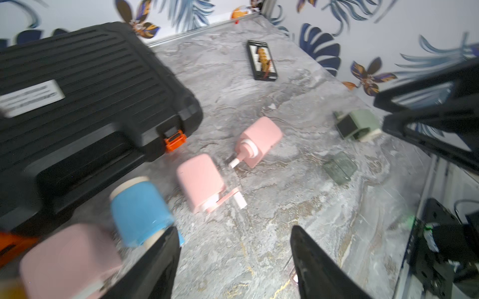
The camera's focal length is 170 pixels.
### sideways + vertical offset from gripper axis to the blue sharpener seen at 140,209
11.4cm left, 6.9cm down

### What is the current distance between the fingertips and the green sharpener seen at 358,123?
43.8cm

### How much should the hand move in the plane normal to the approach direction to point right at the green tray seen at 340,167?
24.9cm right, 14.5cm down

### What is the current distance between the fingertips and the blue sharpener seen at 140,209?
15.6cm

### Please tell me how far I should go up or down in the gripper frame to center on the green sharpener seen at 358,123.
5.9cm down

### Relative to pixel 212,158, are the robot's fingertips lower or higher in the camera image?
lower

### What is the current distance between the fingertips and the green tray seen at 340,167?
39.4cm

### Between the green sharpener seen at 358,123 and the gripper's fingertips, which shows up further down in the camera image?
the gripper's fingertips

